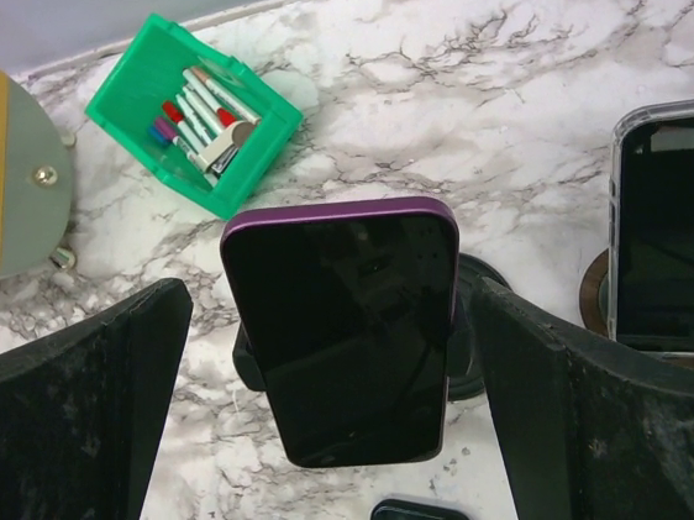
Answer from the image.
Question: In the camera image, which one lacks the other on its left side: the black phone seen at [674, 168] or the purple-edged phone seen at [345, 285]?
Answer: the purple-edged phone

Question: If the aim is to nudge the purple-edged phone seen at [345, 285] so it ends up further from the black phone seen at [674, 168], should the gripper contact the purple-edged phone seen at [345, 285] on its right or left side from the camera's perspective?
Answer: right

